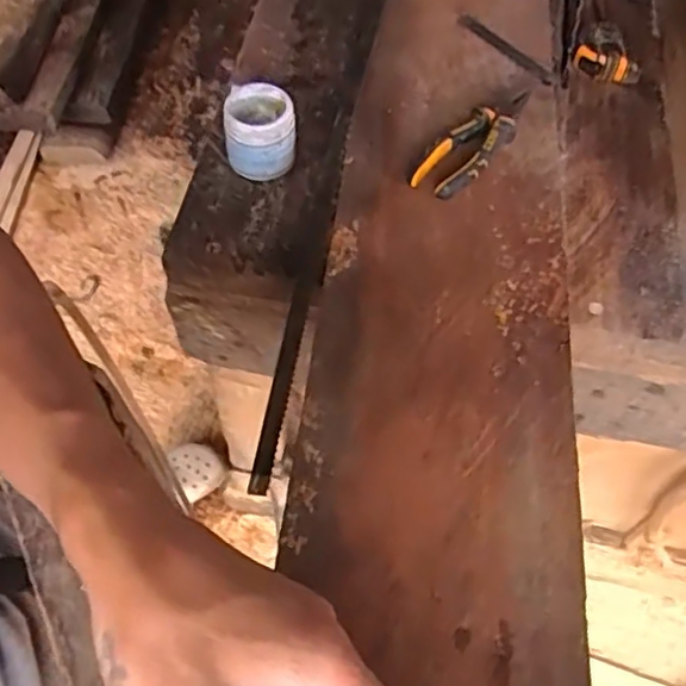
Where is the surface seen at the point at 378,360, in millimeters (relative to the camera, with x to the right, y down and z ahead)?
(28, 14, 559)

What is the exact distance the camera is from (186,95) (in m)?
1.983

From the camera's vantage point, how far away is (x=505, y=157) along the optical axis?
0.683 meters

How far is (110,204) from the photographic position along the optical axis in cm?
177.5

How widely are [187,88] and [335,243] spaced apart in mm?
1572

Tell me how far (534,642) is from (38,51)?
180.5 centimetres

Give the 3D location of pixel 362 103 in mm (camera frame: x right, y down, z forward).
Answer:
(20, -245, 720)

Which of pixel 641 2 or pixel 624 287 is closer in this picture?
pixel 624 287

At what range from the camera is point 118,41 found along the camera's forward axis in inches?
75.99

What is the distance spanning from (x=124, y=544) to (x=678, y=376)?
0.614 m

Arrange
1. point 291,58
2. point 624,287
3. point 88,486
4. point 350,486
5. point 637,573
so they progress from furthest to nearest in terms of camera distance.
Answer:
1. point 637,573
2. point 291,58
3. point 624,287
4. point 350,486
5. point 88,486

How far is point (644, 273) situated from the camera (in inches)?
27.53

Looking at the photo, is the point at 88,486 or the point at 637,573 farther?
the point at 637,573

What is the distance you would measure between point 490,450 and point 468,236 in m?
0.208

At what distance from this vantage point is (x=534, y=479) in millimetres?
501

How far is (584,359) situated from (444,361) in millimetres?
212

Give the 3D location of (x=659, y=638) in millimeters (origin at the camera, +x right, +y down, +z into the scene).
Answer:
(580, 543, 1293)

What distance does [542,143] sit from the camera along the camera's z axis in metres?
0.706

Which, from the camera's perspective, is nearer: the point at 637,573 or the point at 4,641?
the point at 4,641

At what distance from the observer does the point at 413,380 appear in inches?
21.48

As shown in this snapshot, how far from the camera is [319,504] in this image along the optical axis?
0.494m

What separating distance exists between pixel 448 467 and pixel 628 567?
2.874 feet

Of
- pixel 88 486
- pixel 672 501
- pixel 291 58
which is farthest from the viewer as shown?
pixel 672 501
